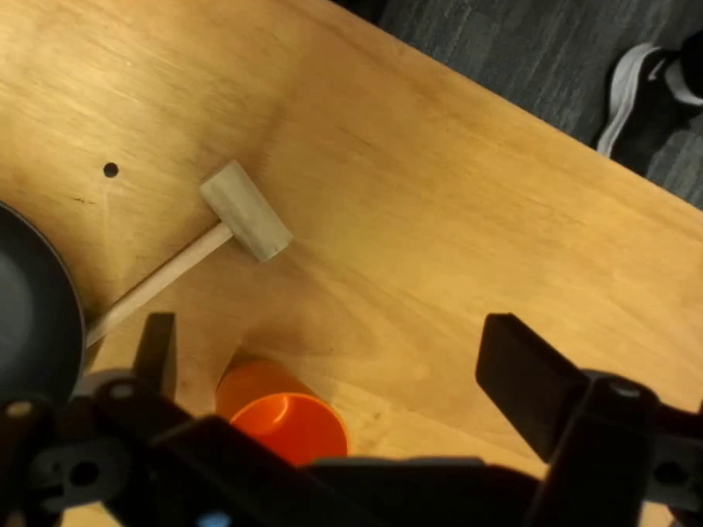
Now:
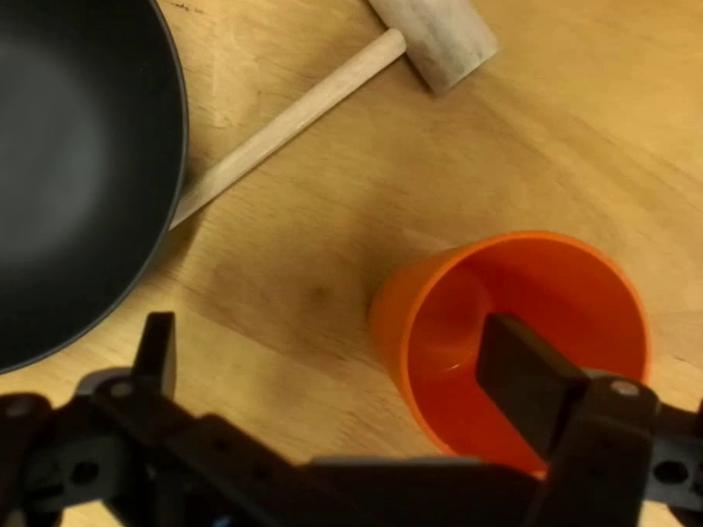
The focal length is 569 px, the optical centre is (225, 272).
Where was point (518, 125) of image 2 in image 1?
[311, 272]
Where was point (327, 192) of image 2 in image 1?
[186, 320]
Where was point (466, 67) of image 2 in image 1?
[268, 255]
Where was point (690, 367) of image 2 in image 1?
[417, 414]
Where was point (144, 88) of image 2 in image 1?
[56, 284]
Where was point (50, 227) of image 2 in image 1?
out of view
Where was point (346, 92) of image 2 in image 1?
[195, 263]
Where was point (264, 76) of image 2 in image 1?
[140, 246]
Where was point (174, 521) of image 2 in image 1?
on the gripper
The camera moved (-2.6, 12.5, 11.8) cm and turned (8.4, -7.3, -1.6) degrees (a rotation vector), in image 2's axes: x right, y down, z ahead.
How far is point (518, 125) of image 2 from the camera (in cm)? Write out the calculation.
Match in image 1: (311, 272)
Lens distortion: small
Without the rotation = (311, 272) rotated by (-8.4, 7.3, 1.6) degrees = (387, 361)
Shift in y = 361 - 125 = 236 px
Pixels from centre = 361 - 272 = 89 px
Depth = (focal length · move down - pixels from centre · move ahead) / shift = (569 · 12.5 - 89 · 11.8) / 236 = (7112.5 - 1050.2) / 236 = 6062.3 / 236 = 25.7 cm
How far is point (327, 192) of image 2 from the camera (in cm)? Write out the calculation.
Match in image 1: (186, 320)
Lens distortion: small
Without the rotation = (186, 320) rotated by (-8.4, 7.3, 1.6) degrees = (256, 406)
Shift in y = 406 - 192 = 214 px
Pixels from centre = 406 - 272 = 134 px
Depth = (focal length · move down - pixels from centre · move ahead) / shift = (569 · 12.5 - 134 · 11.8) / 214 = (7112.5 - 1581.2) / 214 = 5531.3 / 214 = 25.8 cm
